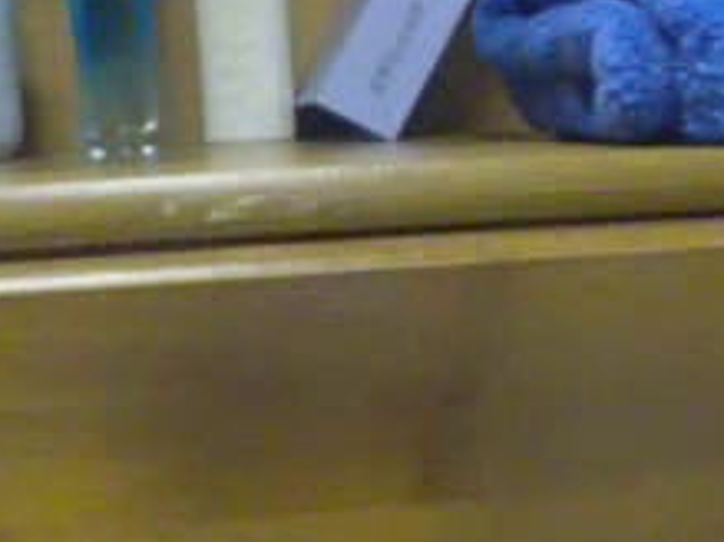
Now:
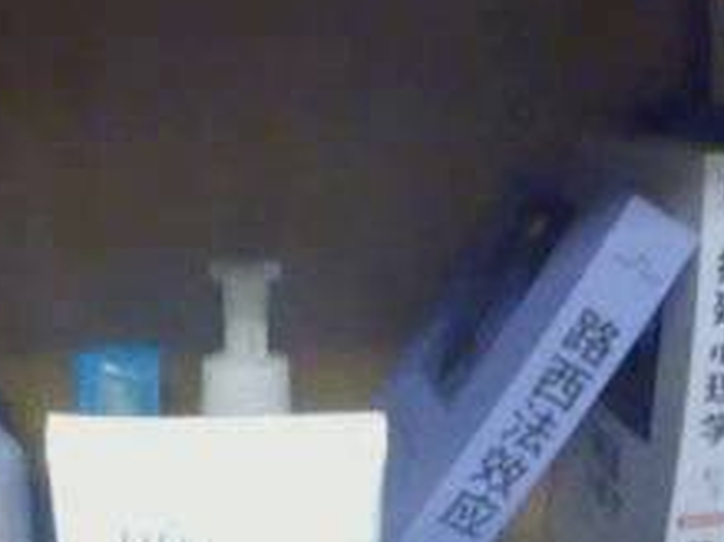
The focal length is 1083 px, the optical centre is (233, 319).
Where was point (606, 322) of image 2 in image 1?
out of view
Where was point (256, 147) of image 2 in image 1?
out of view
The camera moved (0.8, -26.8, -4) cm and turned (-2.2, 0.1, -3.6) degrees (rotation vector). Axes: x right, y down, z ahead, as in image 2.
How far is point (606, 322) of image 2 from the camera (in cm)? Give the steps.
Match in image 1: out of view, so can't triangulate
Depth ~ 38.9 cm
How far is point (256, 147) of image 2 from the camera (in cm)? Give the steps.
Match in image 1: out of view, so can't triangulate
Depth ~ 54.6 cm
